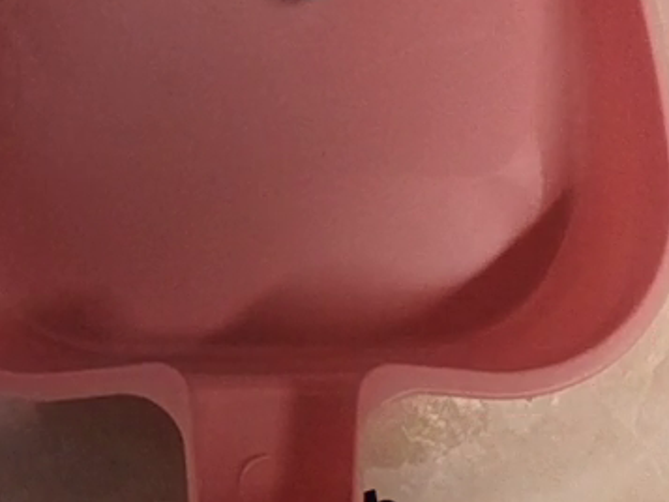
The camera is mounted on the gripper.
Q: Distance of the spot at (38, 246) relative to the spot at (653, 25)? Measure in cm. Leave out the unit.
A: 12.6
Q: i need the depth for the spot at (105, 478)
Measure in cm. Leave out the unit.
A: 12.3
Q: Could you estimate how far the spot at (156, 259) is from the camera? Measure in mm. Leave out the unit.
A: 124
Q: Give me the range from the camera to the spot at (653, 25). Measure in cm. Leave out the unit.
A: 11.0
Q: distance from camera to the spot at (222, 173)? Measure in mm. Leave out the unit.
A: 126
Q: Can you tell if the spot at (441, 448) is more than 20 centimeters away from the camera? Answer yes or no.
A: No
